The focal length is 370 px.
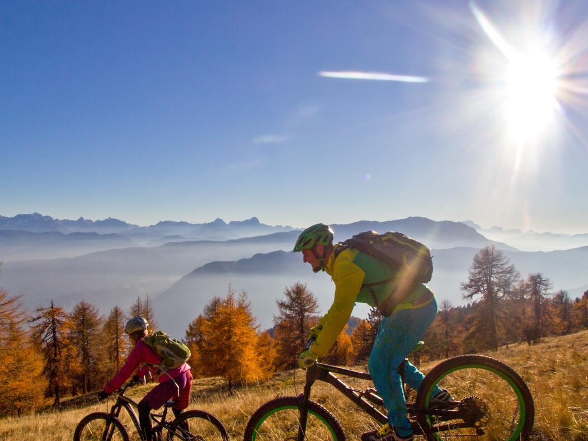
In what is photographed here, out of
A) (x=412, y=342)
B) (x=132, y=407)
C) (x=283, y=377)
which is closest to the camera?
(x=412, y=342)

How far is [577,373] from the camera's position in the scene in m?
6.60

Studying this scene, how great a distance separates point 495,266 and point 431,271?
33.0 m

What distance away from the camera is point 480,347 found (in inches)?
1269

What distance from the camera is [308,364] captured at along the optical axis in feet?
12.2

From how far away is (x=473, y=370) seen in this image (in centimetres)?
384

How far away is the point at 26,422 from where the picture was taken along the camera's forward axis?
11.1 metres

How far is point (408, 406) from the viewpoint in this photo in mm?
3645

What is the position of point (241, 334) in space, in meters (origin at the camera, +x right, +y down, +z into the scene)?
(-4.17, 8.98, 27.60)

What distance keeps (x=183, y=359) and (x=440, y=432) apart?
3.42m

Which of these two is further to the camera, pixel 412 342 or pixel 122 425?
pixel 122 425

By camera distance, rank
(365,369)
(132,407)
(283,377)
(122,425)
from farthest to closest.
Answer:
(283,377) > (365,369) > (132,407) > (122,425)

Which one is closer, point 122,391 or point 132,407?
point 122,391

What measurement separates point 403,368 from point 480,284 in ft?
107

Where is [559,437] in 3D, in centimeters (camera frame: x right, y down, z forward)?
(245, 207, 356)

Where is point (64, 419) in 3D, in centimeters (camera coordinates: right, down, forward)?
(-721, 629, 1050)

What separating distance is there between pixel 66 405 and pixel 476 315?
36.3 metres

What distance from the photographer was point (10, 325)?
2051 cm

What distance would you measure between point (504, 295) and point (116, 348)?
131 ft

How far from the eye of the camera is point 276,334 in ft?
121

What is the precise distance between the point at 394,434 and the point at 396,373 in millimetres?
553

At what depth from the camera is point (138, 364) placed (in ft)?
17.0

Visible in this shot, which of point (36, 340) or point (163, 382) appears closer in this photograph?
point (163, 382)
